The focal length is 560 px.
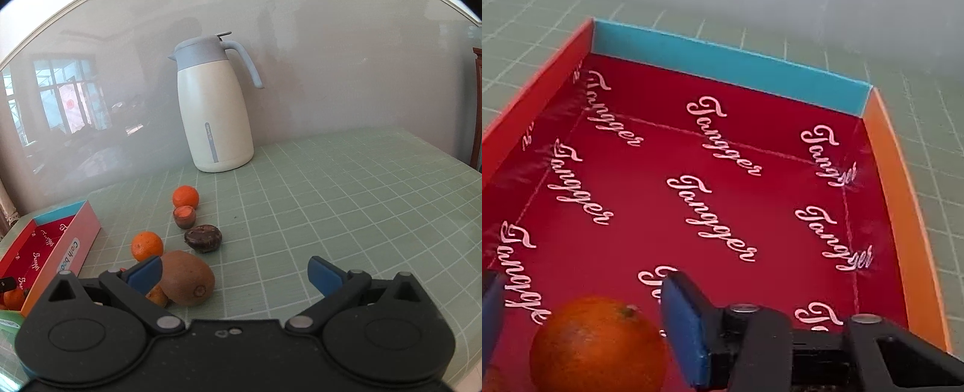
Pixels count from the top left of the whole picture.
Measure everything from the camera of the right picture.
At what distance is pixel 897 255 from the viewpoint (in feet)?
0.716

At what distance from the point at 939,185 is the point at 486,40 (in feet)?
1.098

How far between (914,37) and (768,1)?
148 mm

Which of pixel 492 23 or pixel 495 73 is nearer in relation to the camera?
pixel 495 73

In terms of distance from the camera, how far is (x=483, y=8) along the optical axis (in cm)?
41.7

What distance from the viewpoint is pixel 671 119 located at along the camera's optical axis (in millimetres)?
319

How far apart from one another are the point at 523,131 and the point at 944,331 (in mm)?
178

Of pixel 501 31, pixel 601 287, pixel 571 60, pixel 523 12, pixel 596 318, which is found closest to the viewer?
pixel 596 318

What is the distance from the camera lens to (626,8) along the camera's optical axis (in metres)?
0.468

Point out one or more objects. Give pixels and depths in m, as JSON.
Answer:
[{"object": "long red box", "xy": [734, 171], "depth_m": 0.302}, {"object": "mandarin", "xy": [597, 358], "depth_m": 0.143}]

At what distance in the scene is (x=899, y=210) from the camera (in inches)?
8.96

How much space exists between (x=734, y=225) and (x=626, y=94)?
0.341 ft

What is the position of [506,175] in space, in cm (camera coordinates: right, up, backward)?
(-8.6, 0.8, -21.1)

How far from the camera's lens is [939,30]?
49.7 cm

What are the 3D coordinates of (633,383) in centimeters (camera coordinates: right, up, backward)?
(-2.2, -5.2, -14.6)

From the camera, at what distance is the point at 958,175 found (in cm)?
36.2

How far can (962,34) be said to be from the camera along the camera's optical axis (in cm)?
49.5

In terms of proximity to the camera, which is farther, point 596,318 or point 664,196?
point 664,196
